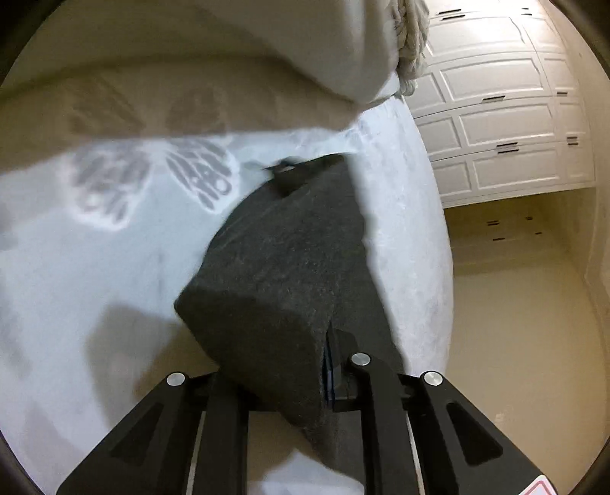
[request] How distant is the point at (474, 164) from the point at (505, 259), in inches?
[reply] about 71 inches
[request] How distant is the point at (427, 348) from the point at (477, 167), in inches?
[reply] about 74 inches
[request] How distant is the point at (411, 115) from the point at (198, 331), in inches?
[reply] about 56 inches
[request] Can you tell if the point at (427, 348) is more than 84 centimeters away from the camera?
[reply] no
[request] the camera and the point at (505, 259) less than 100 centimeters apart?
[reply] no
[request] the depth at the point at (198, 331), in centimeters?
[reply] about 7 centimeters
